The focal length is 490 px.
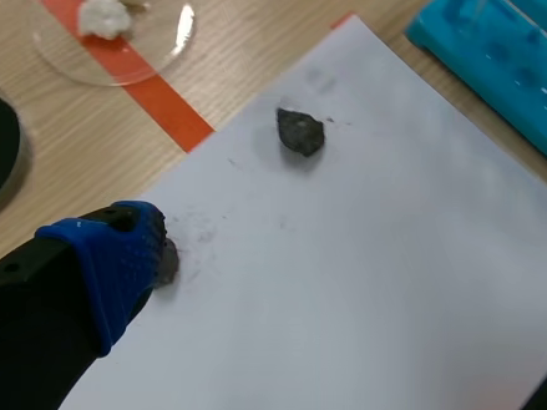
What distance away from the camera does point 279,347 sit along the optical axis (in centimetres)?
23.3

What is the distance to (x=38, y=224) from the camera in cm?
24.8

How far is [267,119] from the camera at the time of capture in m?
0.272

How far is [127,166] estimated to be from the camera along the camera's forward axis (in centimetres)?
26.0

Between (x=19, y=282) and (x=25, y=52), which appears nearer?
(x=19, y=282)

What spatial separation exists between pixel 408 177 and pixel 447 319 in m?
0.078

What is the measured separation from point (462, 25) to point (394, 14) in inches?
1.67

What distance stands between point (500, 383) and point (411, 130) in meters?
0.141

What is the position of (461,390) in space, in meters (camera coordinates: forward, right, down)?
(0.228, 0.091, 0.090)

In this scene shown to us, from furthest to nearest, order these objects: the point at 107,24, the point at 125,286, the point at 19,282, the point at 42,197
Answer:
1. the point at 107,24
2. the point at 42,197
3. the point at 125,286
4. the point at 19,282

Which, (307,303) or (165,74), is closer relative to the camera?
(307,303)

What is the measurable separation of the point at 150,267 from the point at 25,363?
0.132 feet

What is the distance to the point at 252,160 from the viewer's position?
0.263 meters

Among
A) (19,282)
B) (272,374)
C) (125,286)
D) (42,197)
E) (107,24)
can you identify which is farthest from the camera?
(107,24)

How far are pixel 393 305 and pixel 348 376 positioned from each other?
0.136 ft

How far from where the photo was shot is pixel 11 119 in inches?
10.30

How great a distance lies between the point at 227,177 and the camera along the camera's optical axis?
260 millimetres

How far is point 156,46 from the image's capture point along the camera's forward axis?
0.934ft

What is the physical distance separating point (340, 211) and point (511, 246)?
9.3 centimetres

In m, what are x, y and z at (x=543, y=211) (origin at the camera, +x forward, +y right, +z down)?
(0.259, 0.149, 0.003)

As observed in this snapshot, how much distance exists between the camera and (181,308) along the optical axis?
237 millimetres

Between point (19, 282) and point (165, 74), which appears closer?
point (19, 282)

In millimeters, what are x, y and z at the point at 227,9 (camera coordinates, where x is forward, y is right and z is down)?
(295, -27, -116)
